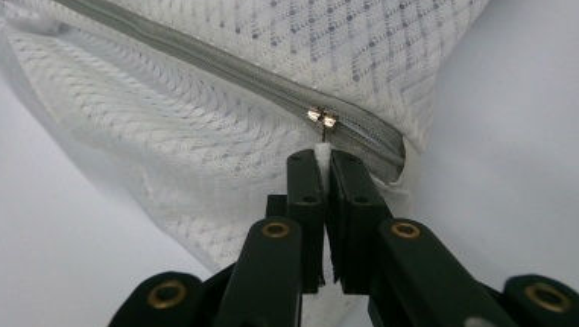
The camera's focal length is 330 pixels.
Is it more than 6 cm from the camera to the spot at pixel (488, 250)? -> Yes
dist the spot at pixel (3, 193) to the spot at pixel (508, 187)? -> 24.2 cm
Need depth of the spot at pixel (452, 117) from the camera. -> 15.5 cm
